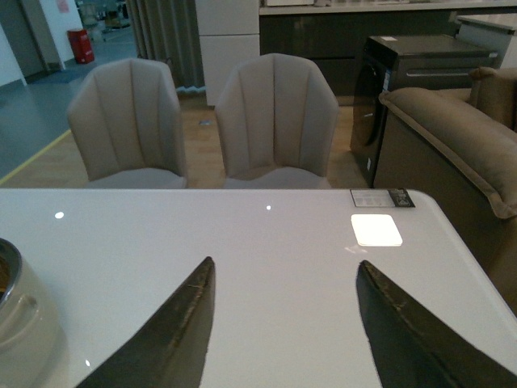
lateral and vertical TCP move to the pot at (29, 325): 27.3 centimetres left, 24.2 centimetres down.
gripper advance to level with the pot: 16.8 centimetres.
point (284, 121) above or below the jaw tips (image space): Above.
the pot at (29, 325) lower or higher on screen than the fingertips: Lower.
